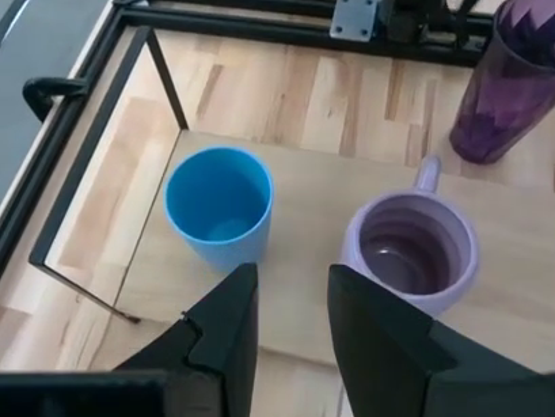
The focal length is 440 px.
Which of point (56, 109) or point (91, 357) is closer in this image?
point (91, 357)

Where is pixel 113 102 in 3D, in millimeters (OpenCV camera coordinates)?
(-120, -77, 314)

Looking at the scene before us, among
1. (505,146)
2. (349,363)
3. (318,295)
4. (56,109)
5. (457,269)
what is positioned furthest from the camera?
(56,109)

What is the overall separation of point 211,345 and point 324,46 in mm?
551

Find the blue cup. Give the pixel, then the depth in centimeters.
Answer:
[220,208], 39.3 centimeters

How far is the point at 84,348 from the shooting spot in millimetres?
414

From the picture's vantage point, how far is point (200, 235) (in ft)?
1.256

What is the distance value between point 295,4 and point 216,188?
1.122 feet

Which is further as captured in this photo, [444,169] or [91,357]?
[444,169]

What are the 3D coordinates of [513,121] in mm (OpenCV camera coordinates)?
(218, -80, 416)

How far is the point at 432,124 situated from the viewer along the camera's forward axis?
0.512m

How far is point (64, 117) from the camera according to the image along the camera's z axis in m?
0.515

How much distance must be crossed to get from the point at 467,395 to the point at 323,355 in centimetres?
33.6

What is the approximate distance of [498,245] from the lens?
0.411m

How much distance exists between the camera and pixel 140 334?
41.8 cm

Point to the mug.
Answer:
(410, 250)

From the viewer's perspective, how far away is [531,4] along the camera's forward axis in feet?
1.284

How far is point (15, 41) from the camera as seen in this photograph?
5.857 feet
